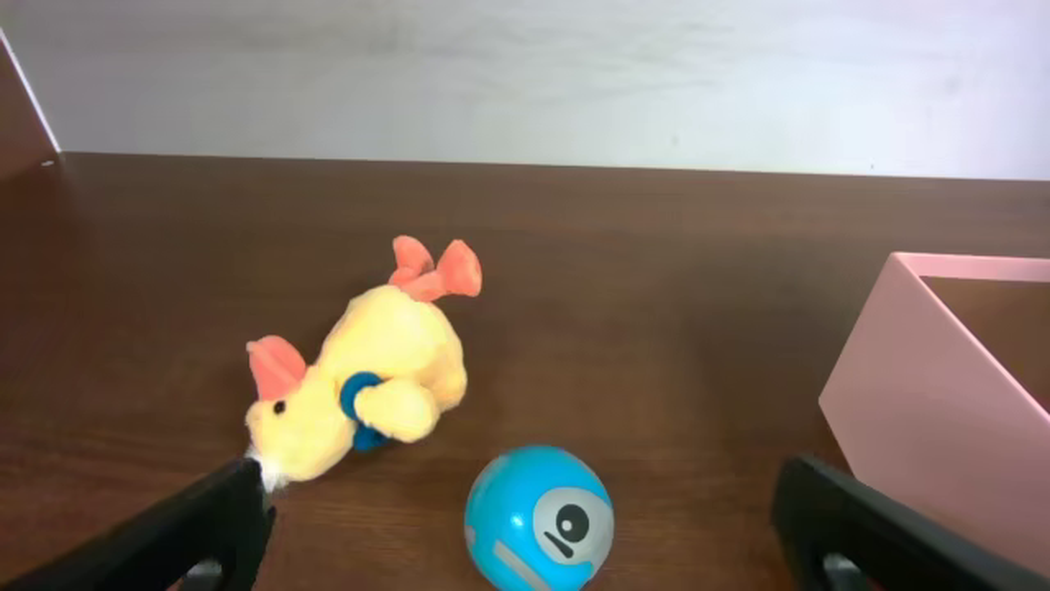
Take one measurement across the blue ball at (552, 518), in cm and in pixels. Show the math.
Physical span ≈ 5.5 cm
Endpoints: (465, 518), (612, 518)
Span in pixels = 612 − 465 = 147 px
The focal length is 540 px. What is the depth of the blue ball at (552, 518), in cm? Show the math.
Depth = focal length × physical span ÷ span in pixels = 540 × 5.5 ÷ 147 = 20.2 cm
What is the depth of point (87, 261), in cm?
42.2
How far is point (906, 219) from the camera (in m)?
0.507
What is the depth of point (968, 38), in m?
0.508
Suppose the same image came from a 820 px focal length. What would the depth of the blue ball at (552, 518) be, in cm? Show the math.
Depth = focal length × physical span ÷ span in pixels = 820 × 5.5 ÷ 147 = 30.7 cm
